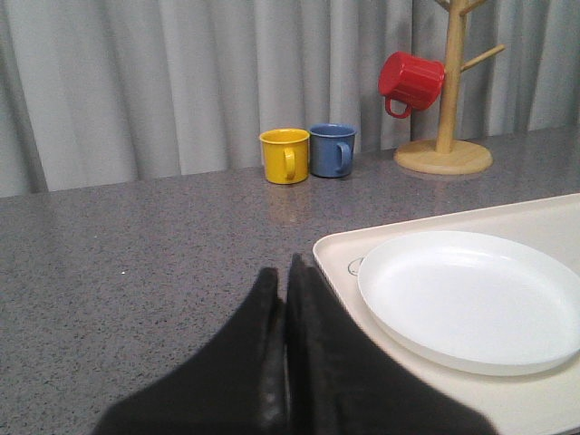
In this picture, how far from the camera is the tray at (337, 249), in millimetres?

485 millimetres.

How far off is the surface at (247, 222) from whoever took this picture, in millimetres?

562 millimetres.

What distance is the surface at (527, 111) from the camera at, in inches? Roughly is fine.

34 inches.

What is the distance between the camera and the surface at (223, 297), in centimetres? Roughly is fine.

42 centimetres.

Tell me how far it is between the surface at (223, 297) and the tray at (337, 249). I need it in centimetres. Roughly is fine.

14 centimetres.

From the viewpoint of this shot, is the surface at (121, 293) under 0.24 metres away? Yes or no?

No.

